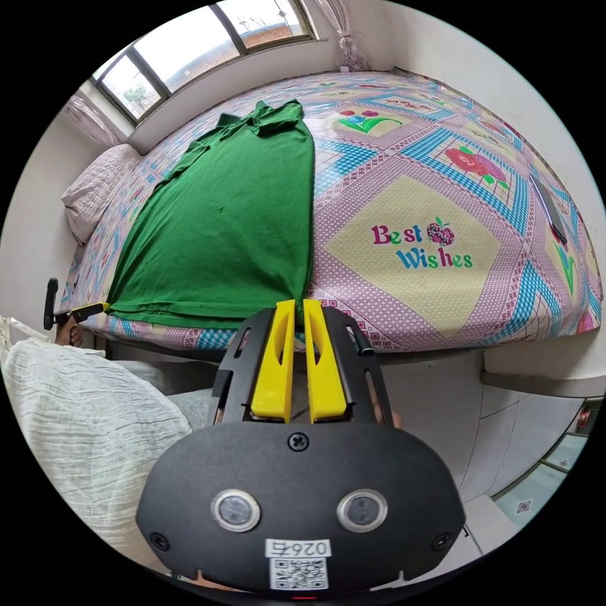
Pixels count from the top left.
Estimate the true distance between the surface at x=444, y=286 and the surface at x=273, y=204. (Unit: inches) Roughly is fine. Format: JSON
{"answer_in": 10}

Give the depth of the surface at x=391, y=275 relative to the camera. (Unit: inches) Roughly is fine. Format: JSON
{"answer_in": 7}

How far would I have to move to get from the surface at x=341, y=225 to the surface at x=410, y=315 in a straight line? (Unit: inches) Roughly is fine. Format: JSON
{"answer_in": 5}

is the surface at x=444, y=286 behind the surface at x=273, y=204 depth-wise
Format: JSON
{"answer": false}

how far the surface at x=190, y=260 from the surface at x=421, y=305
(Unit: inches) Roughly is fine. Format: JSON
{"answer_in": 13}

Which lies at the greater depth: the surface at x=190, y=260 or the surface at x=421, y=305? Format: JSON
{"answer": "surface at x=190, y=260"}

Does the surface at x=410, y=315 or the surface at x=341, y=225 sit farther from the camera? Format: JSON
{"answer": "surface at x=341, y=225"}

